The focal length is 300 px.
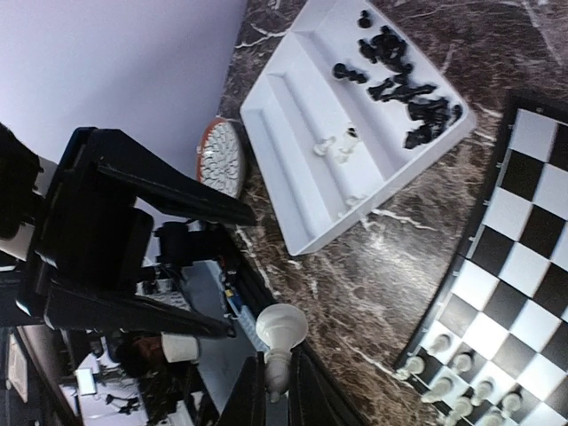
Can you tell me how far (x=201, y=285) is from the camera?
75.8cm

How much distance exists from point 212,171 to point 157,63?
270 mm

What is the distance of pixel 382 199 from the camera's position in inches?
11.66

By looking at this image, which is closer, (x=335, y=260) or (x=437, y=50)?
(x=437, y=50)

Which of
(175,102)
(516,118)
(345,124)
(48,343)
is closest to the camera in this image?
(516,118)

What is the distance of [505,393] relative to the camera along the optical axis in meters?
0.170

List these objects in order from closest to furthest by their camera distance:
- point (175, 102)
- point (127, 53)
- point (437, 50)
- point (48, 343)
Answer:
point (437, 50), point (127, 53), point (175, 102), point (48, 343)

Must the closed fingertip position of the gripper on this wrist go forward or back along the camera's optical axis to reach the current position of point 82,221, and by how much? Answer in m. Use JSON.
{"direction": "forward", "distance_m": 0.029}

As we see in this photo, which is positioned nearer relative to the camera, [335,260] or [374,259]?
[374,259]

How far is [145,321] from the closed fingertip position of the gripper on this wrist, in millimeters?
57

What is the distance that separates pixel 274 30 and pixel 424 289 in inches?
18.12

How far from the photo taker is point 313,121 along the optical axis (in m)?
0.387

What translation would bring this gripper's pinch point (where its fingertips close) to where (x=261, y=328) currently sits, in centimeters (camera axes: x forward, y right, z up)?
(1.6, -0.6, 0.8)

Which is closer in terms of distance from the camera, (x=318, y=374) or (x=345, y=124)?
(x=345, y=124)

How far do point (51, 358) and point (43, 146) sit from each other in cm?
304.5

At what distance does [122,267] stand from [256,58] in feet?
1.572

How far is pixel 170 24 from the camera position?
0.524 meters

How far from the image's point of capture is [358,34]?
0.312 m

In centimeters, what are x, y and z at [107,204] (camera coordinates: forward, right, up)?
(14.1, -8.6, 0.5)

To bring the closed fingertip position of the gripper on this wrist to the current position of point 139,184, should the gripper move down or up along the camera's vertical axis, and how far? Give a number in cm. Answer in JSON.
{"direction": "up", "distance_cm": 6.5}

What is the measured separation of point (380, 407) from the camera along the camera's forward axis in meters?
0.298

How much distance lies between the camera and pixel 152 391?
2.824 meters

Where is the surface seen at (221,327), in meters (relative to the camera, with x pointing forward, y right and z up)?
(0.118, -0.022, -0.047)

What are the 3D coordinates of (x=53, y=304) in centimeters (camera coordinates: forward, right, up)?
(10.4, -9.7, -4.0)

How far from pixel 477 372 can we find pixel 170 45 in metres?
0.724

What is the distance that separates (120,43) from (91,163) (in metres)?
0.550

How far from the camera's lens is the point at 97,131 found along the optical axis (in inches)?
4.95
